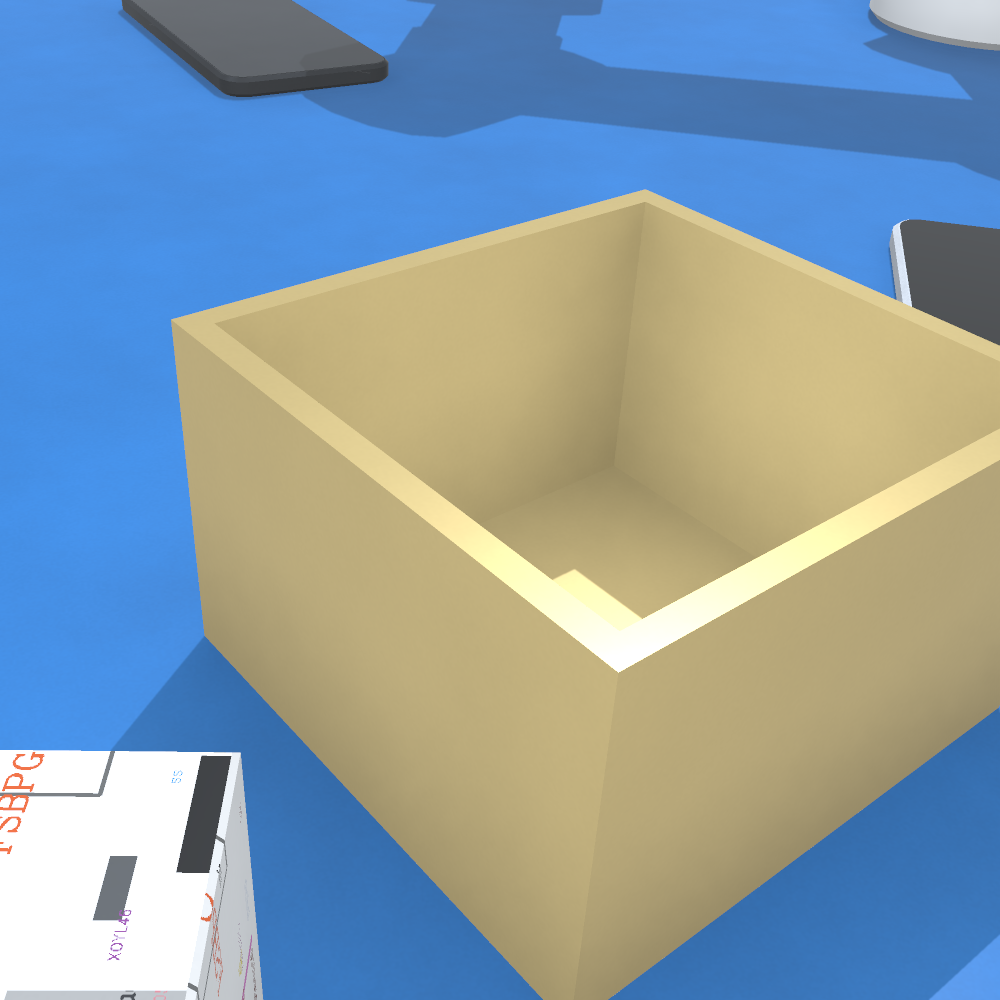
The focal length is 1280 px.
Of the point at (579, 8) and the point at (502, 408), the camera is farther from the point at (579, 8).
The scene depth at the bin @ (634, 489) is 29.6 cm.
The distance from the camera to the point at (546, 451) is 28.5 cm.
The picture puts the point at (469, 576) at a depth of 16.4 cm.
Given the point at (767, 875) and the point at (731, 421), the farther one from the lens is the point at (731, 421).
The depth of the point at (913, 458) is 23.5 cm.
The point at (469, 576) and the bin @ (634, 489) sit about 13.7 cm from each other.
